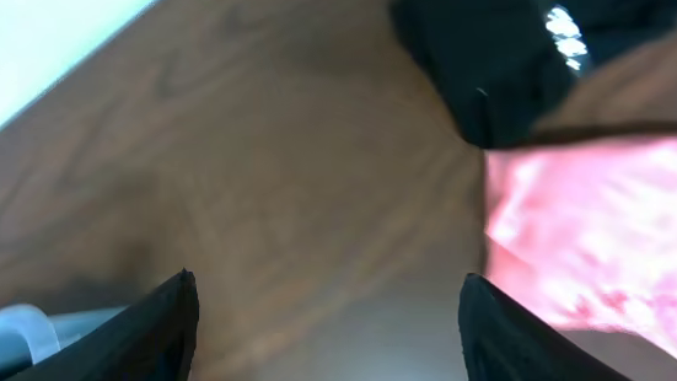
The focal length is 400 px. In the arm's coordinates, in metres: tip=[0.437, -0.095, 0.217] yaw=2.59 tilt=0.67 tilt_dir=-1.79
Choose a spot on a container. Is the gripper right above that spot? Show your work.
Container: at (12, 333)
Spot straight below the gripper: (401, 260)
Offset right in the image ≈ -0.225 m
Offset up in the image ≈ -0.042 m
Image right, in the arm's axes = (cos(yaw), sin(yaw)) = (cos(2.59), sin(2.59)) = (-0.852, 0.524)
Image up, in the arm's axes = (-sin(yaw), cos(yaw)) = (-0.524, -0.852)
Move = offset right × image right + offset up × image up = -0.225 × (-0.852, 0.524) + (-0.042) × (-0.524, -0.852) = (0.214, -0.082) m
New position = tip + move = (0.437, -0.095) + (0.214, -0.082) = (0.651, -0.177) m
Distance to move = √(0.214² + (-0.082)²) = 0.229 m
Lined up (within 0.02 m)? 0.229 ≥ 0.02, so no
